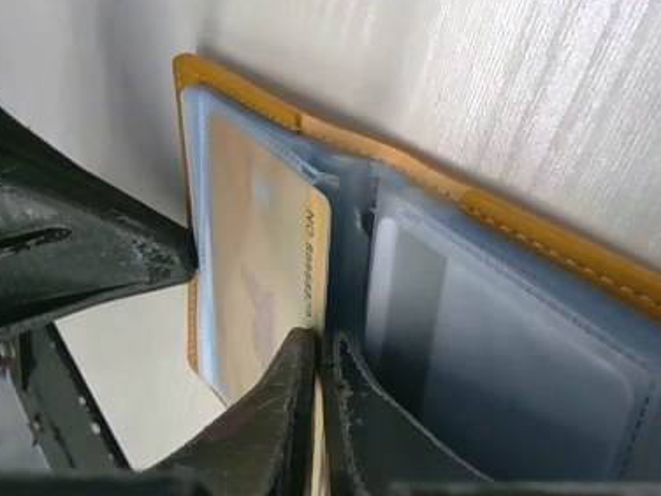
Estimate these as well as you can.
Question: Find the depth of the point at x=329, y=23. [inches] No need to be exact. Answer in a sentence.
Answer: It's roughly 5 in from the lens.

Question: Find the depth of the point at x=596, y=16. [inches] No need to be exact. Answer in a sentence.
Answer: It's roughly 4 in from the lens.

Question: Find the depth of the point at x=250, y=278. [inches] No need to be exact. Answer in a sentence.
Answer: It's roughly 6 in from the lens.

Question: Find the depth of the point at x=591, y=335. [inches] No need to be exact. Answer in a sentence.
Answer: It's roughly 4 in from the lens.

